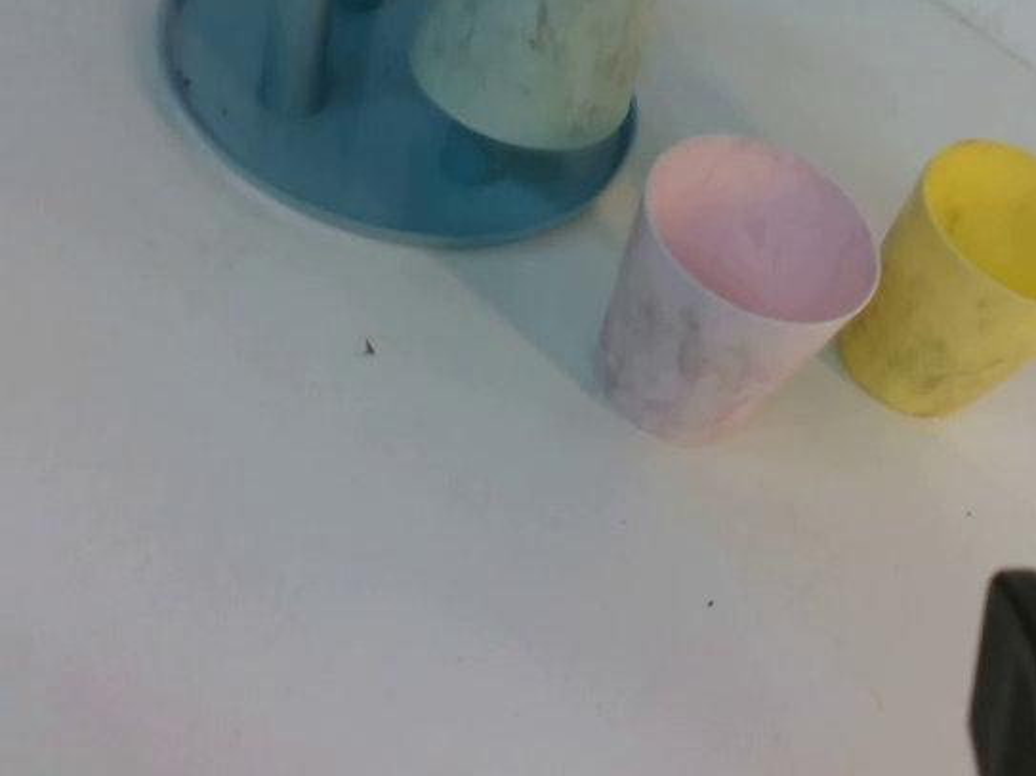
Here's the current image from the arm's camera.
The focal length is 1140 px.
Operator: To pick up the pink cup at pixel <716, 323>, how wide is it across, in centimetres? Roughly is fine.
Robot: 7 centimetres.
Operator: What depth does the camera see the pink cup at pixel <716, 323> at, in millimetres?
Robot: 338 millimetres.
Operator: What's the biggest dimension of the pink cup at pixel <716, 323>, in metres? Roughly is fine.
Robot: 0.10 metres.
